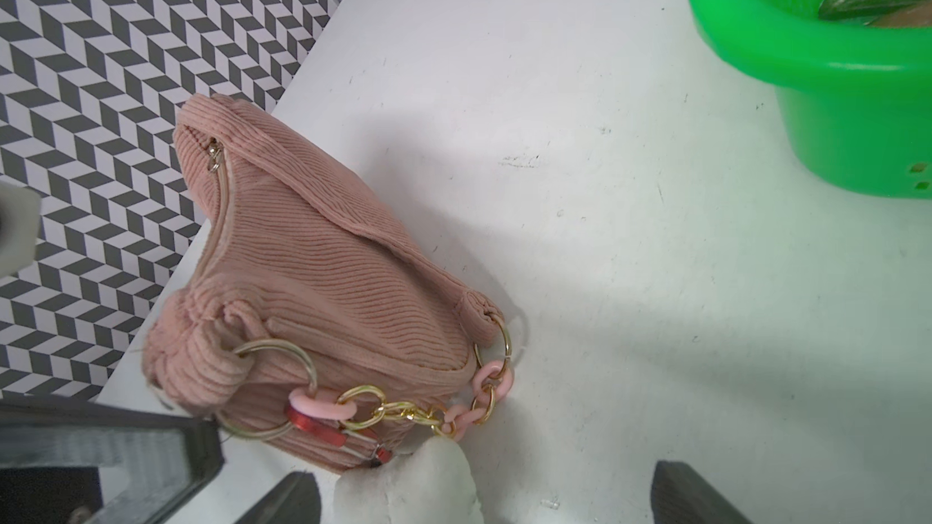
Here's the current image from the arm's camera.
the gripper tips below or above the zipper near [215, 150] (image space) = below
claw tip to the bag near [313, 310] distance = 78 mm
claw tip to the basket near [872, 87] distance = 127 mm
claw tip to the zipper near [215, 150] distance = 189 mm
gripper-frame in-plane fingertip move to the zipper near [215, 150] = 124 mm left, 50 mm up
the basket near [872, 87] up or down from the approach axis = up
